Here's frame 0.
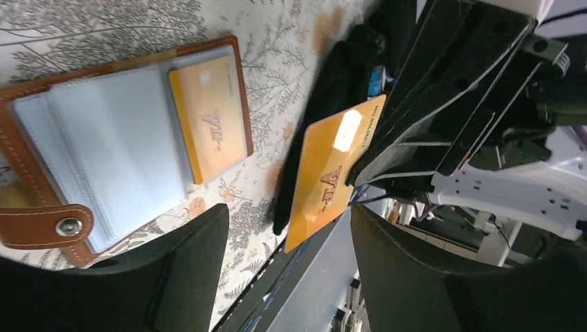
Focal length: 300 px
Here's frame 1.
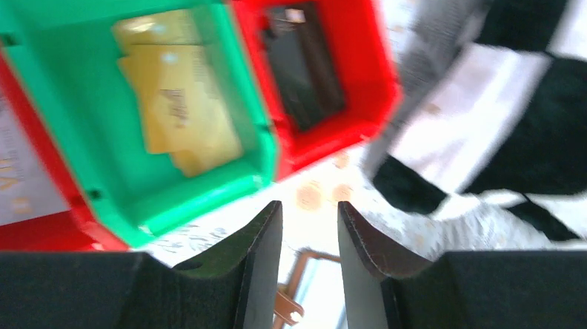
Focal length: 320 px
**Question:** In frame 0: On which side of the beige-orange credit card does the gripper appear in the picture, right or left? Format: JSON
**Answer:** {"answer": "right"}

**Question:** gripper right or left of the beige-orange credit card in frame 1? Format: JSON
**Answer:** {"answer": "right"}

